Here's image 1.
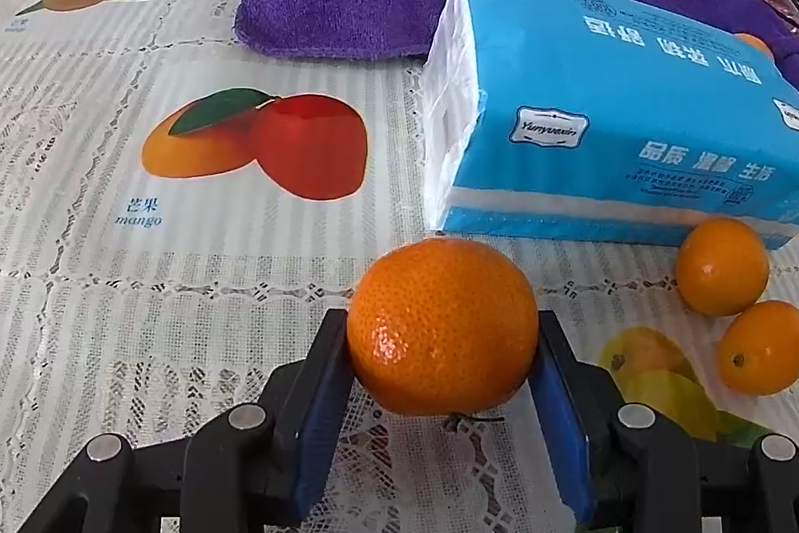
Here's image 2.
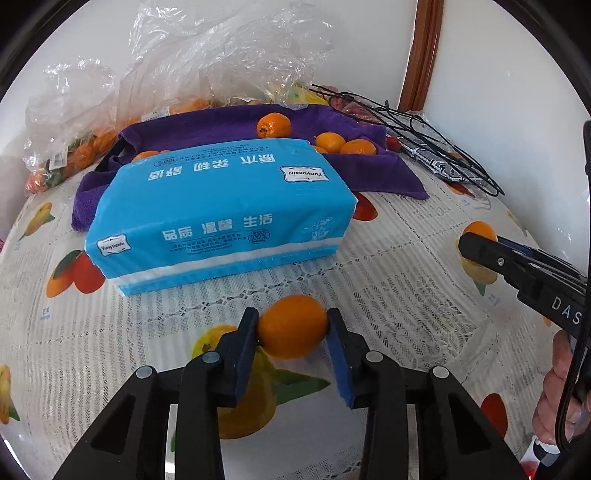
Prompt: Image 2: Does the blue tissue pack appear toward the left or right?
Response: left

